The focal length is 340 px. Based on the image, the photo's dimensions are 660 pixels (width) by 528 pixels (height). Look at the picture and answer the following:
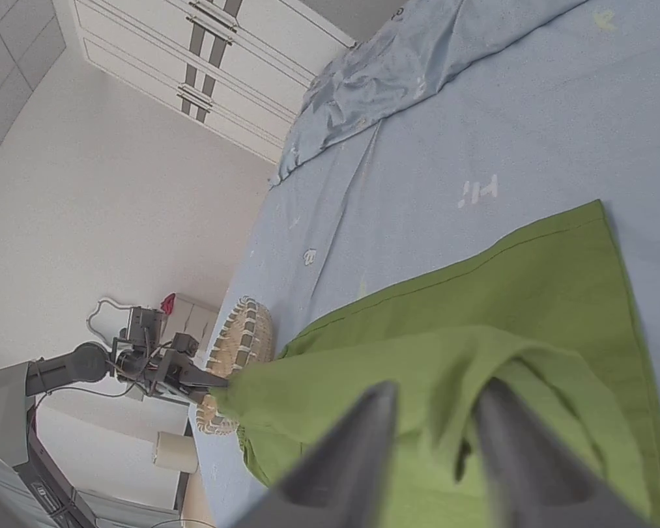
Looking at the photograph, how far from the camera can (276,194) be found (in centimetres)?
125.2

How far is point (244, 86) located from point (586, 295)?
1900mm

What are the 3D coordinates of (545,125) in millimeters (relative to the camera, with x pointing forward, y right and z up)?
(244, 190, 123)

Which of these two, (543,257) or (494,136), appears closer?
(543,257)

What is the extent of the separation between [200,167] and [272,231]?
8.290 feet

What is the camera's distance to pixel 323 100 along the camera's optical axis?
86.2 centimetres

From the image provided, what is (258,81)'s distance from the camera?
1599 millimetres

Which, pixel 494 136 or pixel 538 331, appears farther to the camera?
pixel 494 136

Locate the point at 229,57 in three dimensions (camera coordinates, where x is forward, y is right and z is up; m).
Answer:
(1.479, -0.537, 0.962)

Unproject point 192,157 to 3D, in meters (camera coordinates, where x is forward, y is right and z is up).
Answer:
(3.148, -1.348, 0.956)

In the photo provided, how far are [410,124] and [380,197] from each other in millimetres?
133

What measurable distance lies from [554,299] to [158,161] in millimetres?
3538

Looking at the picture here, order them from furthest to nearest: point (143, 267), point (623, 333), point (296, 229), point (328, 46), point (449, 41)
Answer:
point (143, 267)
point (328, 46)
point (296, 229)
point (449, 41)
point (623, 333)

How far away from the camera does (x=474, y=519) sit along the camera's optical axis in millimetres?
183

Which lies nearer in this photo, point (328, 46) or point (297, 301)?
point (297, 301)

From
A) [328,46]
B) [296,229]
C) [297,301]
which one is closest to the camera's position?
[297,301]

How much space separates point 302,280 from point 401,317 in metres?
0.331

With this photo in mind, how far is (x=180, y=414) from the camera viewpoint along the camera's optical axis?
3.503 meters

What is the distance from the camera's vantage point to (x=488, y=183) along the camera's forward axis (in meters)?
0.292

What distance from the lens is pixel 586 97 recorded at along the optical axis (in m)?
0.208

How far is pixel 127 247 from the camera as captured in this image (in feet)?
10.456

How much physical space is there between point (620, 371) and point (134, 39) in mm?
2311

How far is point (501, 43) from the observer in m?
0.334
